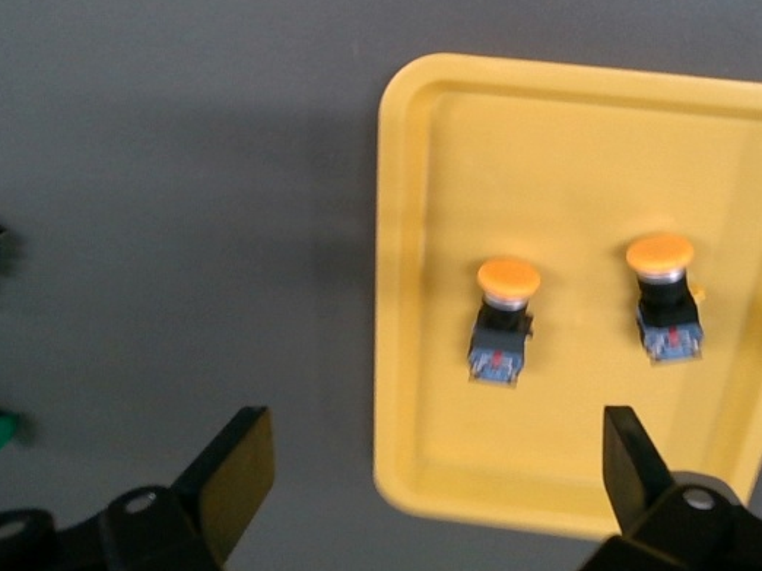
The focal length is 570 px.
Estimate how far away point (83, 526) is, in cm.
10.7
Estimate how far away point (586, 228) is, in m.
0.361
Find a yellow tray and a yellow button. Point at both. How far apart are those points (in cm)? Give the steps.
Yellow tray: pixel (539, 162), depth ≈ 34.9 cm
Yellow button: pixel (510, 279), depth ≈ 35.6 cm
Offset across the image ≈ 7.5 cm
Depth offset = 35.6 − 34.9 = 0.7 cm
Total distance = √(offset across the image² + depth offset²) = √(7.5² + 0.7²) = 7.5 cm
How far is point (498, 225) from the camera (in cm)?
36.7
